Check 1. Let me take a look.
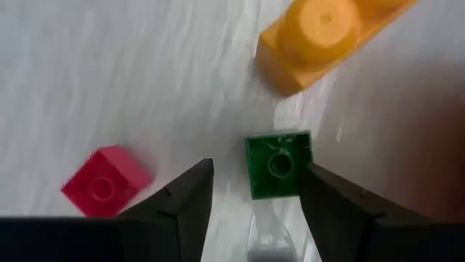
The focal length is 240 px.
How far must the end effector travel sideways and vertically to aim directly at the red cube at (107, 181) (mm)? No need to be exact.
left 77; down 12
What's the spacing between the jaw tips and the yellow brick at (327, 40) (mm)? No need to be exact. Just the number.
62
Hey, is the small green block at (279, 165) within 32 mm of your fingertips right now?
Yes
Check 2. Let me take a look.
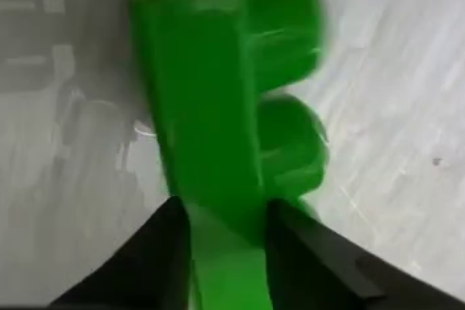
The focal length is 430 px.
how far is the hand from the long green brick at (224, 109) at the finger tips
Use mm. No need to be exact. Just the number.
33
